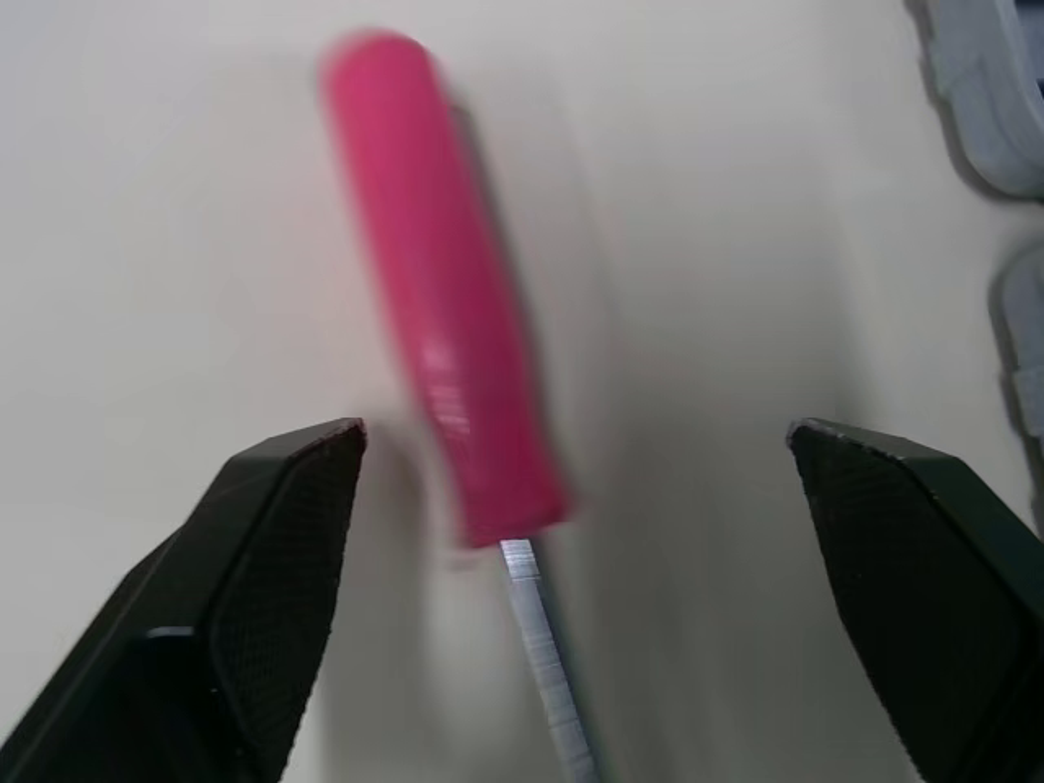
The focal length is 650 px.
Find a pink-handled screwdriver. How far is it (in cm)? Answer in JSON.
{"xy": [444, 384], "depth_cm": 9.9}
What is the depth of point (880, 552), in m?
0.077
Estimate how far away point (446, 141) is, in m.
0.103
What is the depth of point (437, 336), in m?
0.100
